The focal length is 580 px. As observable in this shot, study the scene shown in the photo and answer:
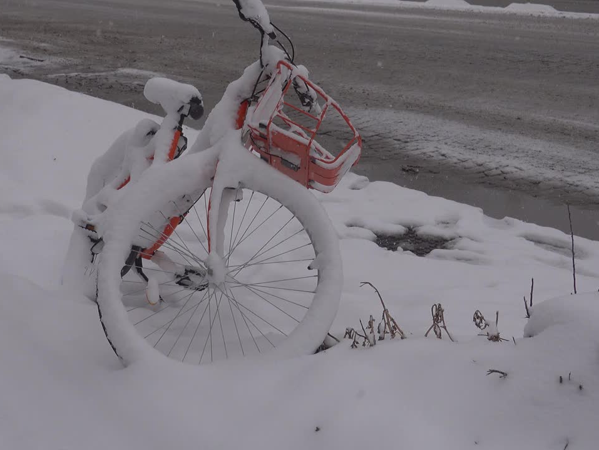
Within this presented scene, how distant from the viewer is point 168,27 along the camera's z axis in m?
13.5

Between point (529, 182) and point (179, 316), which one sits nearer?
point (179, 316)

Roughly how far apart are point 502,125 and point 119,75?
17.7 ft

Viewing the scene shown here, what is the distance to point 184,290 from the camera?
3.12 metres

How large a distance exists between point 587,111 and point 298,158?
6.34 meters

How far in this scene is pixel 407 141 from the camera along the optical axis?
625 cm

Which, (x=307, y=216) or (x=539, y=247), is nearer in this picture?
(x=307, y=216)

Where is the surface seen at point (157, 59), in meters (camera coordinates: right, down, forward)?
(-2.44, -2.84, 9.80)

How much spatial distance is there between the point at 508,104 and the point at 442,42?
518 cm

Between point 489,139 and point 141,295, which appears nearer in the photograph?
point 141,295

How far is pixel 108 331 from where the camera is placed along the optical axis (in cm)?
223

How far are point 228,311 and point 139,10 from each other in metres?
15.4

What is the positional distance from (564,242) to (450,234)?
78cm

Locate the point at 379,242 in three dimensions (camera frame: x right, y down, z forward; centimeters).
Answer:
(56, 13, 411)

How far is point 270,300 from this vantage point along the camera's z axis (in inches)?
124

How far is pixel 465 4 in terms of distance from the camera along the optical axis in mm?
21275

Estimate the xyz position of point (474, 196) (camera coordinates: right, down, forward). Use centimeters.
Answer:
(147, -24, 499)

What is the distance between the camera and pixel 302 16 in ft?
54.4

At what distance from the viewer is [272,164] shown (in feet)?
7.93

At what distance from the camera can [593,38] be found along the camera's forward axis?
13.4 m

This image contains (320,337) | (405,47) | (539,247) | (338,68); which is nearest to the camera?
(320,337)

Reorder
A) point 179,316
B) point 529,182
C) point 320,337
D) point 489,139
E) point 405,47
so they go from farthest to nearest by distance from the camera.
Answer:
point 405,47, point 489,139, point 529,182, point 179,316, point 320,337

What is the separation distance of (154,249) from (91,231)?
0.43 metres
